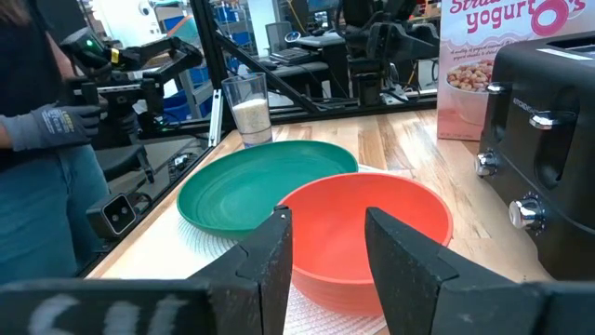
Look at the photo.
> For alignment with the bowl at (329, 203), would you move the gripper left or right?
right
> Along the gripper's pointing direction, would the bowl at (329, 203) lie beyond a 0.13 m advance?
yes
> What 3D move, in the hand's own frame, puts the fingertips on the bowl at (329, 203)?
0.021 m right, then 0.090 m down, then 0.192 m forward
